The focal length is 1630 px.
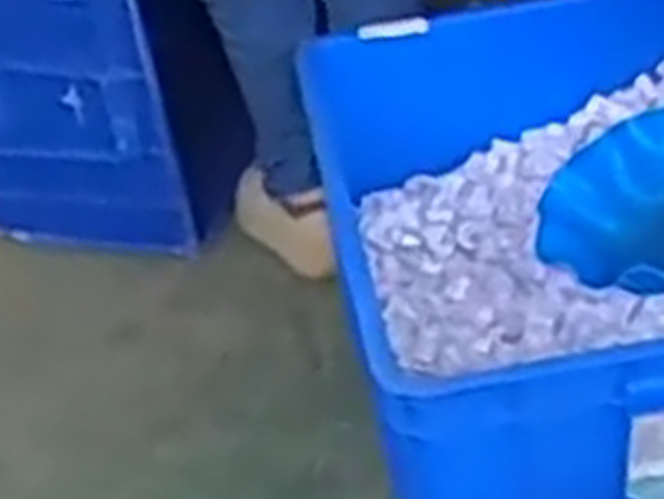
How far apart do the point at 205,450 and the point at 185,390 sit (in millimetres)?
121

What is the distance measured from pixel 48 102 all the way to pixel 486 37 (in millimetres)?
537

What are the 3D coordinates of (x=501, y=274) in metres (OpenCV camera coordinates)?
(0.173, 0.025, 1.659)

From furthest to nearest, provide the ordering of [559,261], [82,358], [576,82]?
[82,358], [576,82], [559,261]

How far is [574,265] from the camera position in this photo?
154.5cm

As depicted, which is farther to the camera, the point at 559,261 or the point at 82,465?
the point at 82,465

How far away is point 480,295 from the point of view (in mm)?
1647

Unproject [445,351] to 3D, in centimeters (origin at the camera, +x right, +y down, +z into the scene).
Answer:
(11.3, 10.2, 162.4)

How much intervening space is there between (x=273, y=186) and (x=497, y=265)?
358 mm

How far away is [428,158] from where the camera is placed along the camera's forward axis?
5.755ft

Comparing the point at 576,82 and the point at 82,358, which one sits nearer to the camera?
the point at 576,82

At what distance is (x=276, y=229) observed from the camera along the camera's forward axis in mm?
1991

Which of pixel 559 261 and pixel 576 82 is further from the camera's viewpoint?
pixel 576 82

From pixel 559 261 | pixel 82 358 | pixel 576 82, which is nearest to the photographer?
pixel 559 261

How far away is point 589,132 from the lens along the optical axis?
5.741 ft

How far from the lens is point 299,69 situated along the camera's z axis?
1682mm

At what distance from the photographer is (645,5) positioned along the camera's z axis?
1.69 metres

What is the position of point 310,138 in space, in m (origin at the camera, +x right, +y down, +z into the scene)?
(-0.022, -0.115, 1.713)

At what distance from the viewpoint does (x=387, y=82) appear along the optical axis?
169.9cm

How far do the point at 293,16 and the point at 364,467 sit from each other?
56.8 centimetres

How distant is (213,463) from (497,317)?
1.129 ft

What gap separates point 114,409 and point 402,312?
379mm

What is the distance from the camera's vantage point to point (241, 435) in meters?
1.77
